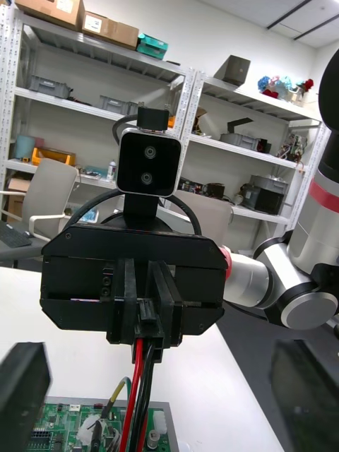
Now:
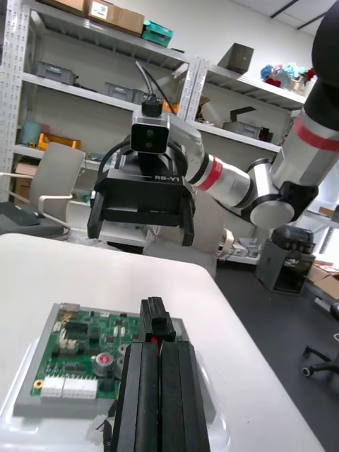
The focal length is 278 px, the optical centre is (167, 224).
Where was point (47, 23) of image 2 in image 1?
[41, 37]
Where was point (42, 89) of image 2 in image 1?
[35, 103]
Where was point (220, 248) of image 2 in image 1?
hidden
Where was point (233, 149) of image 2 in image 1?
[231, 160]
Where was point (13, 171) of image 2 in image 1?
[6, 187]
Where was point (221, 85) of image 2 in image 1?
[218, 96]
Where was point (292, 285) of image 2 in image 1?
hidden
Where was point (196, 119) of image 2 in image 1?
[193, 131]
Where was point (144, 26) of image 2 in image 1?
[139, 39]
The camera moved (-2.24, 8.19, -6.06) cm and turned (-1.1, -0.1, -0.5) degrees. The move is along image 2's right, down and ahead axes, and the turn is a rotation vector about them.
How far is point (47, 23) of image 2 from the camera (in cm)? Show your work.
Same point in image 1: (41, 37)
Lens distortion: too large to triangulate
Estimated depth: about 221.2 cm
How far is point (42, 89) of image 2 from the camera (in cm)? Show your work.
Same point in image 1: (35, 103)
Lens distortion: small
Without the rotation = (35, 103) rotated by (1.1, 0.1, 0.5) degrees = (36, 96)
Shift in y = 96 - 89 = 7 px, too small to triangulate
Estimated depth: about 252.0 cm
